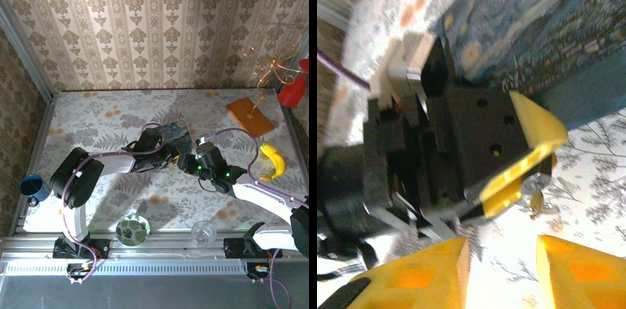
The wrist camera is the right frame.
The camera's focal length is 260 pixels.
Operator: How far is the padlock @ (534, 183) laterally from where the fingertips are? Report lengths in centimetres.
Robot: About 1.9 cm to the right.
Operator: How far in front of the tool tip does the padlock @ (534, 183) sit along the approach axis, ignoring sideways offset? Report lengths in centimetres.
Robot: 5.6 cm.
